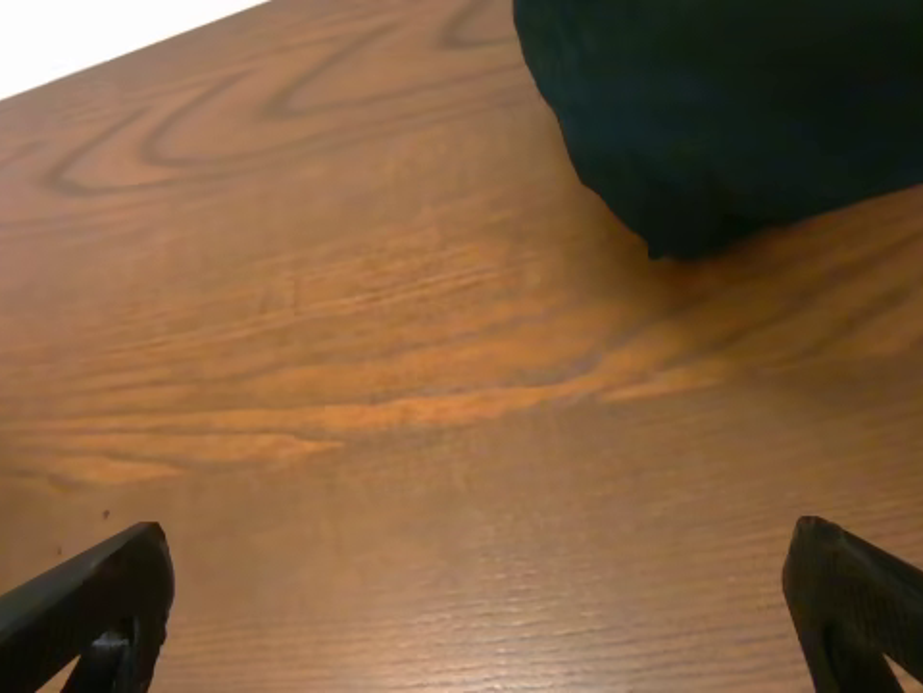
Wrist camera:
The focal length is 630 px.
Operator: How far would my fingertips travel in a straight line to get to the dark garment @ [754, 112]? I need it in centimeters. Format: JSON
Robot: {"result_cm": 28.3}
